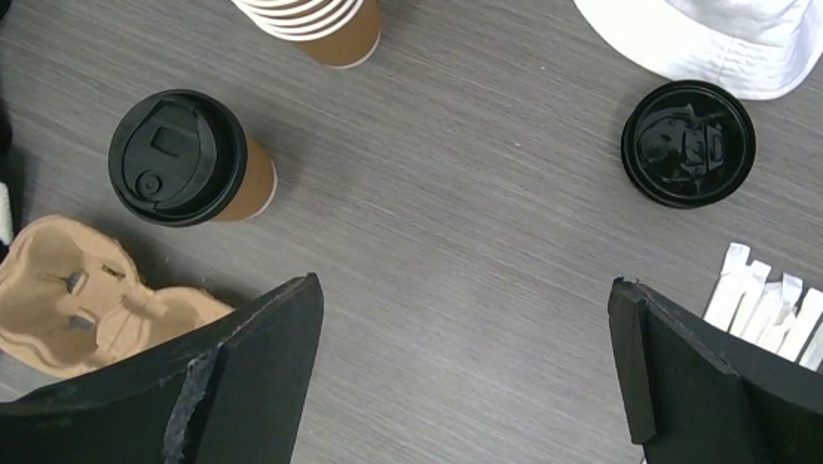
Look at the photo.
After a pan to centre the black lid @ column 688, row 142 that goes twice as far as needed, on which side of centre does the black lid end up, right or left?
left

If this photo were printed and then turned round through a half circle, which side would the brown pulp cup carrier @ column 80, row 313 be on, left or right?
right

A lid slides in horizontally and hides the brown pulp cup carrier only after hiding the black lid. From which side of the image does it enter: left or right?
right

